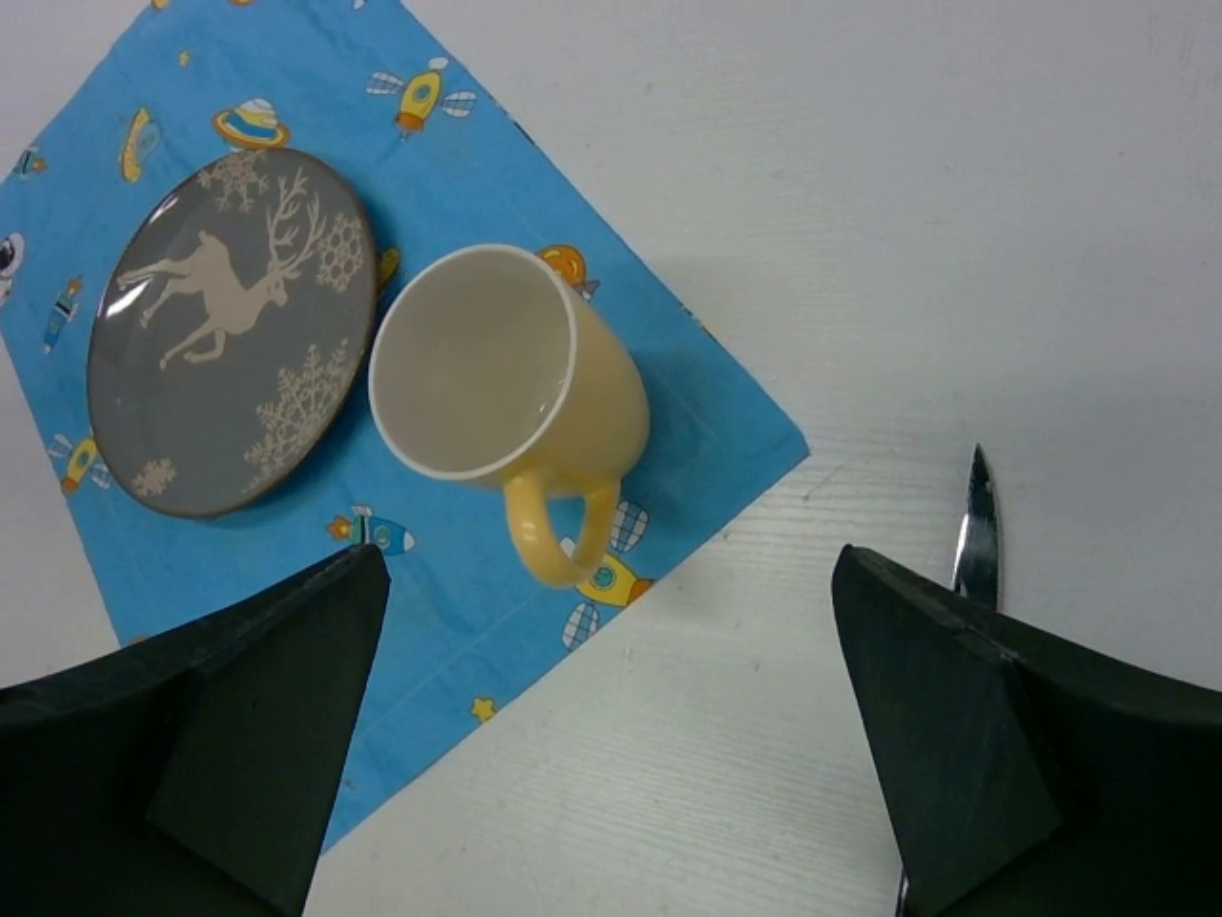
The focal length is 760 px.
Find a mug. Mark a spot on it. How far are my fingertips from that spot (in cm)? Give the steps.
Where the fingertips would meet: at (604, 561), depth ≈ 14.9 cm
Mug: at (508, 383), depth ≈ 29.5 cm
Forward = object depth − fingertip depth = 29.5 − 14.9 = 14.6 cm
Right of the fingertips ≈ -3.7 cm
Down from the fingertips ≈ -4.9 cm
Straight-line distance = √(forward² + right² + down²) = √(14.6² + (-3.7)² + (-4.9)²) = 15.8 cm
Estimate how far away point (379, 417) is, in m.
0.253
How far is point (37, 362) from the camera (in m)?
0.502
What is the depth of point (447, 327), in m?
0.271
